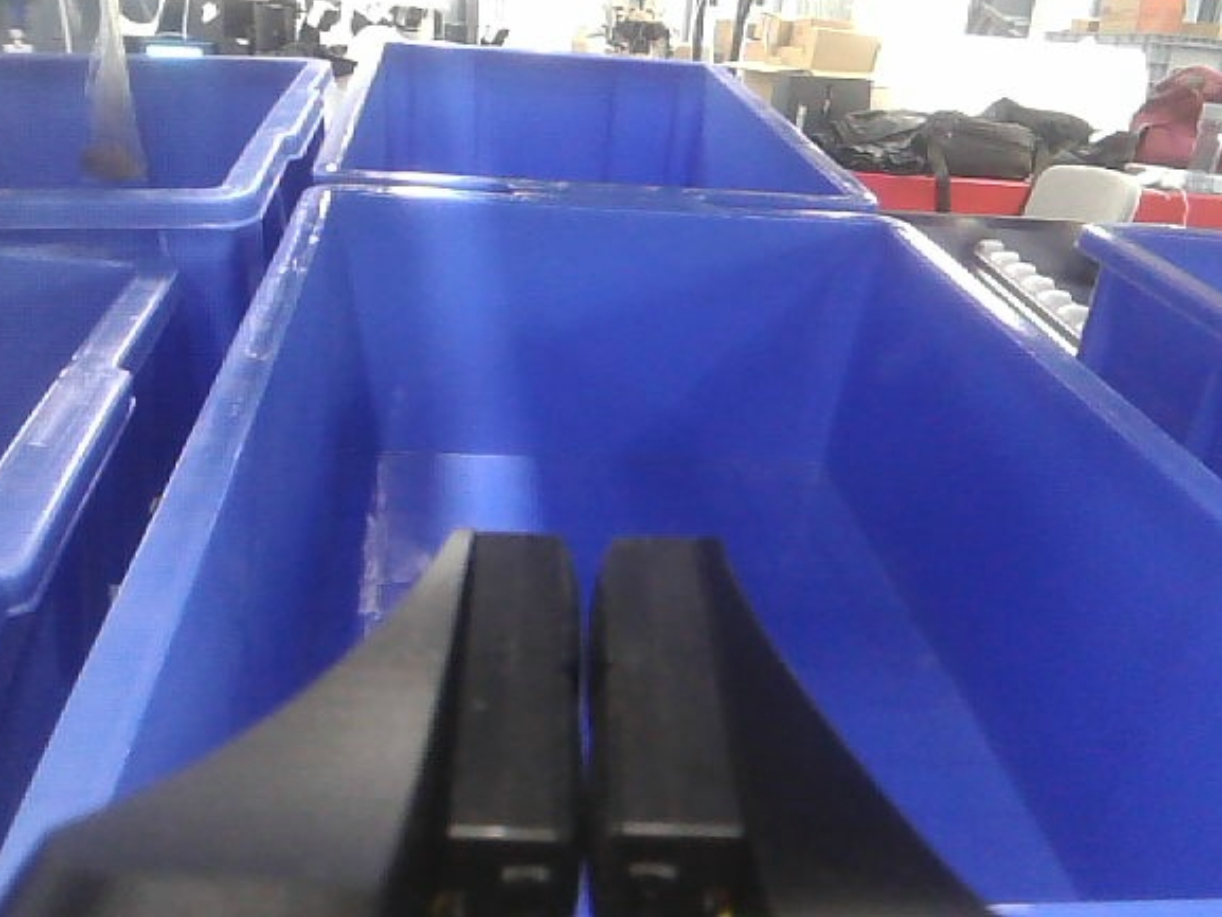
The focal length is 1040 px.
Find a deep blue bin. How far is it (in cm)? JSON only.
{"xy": [30, 346], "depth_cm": 48.2}
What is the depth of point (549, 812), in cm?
8.0
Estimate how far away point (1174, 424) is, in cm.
56.3
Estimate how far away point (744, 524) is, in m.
0.61
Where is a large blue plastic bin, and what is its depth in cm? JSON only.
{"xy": [435, 113], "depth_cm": 102.2}
